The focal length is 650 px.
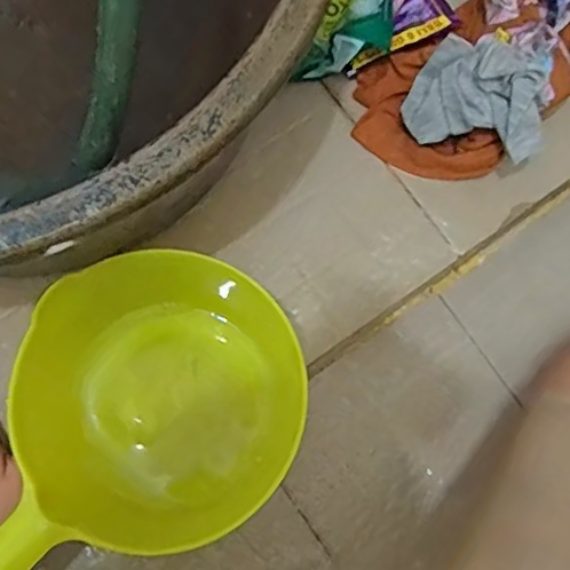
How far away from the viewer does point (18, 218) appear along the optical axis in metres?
0.275

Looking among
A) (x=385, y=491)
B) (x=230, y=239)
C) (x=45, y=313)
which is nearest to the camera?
(x=45, y=313)

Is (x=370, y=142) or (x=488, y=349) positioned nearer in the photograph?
(x=370, y=142)

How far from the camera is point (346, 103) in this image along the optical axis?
49.6cm

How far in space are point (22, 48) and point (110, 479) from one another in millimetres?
279

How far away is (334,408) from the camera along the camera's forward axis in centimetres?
53.1

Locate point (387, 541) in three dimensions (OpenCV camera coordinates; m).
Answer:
(0.081, 0.203, 0.504)

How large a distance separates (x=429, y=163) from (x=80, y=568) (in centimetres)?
40.8

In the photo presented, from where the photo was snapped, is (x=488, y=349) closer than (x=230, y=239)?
No

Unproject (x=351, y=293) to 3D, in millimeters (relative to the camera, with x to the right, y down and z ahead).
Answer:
(48, 6, 466)

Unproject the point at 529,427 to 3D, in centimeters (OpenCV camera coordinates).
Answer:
(16.2, 9.4, 42.8)

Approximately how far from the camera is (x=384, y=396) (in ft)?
1.760

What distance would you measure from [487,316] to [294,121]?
0.229 m

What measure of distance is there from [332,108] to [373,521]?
0.323 meters

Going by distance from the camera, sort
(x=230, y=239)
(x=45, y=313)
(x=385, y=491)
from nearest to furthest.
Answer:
(x=45, y=313)
(x=230, y=239)
(x=385, y=491)

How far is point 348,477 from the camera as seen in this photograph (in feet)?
1.704

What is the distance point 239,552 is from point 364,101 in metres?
0.360

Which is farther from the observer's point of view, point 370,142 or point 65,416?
point 370,142

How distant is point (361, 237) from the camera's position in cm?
47.6

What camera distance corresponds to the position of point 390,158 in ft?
1.600

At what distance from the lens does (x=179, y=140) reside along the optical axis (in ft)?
0.932

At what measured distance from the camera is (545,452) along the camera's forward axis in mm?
410

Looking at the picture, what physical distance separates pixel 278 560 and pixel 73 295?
283 millimetres
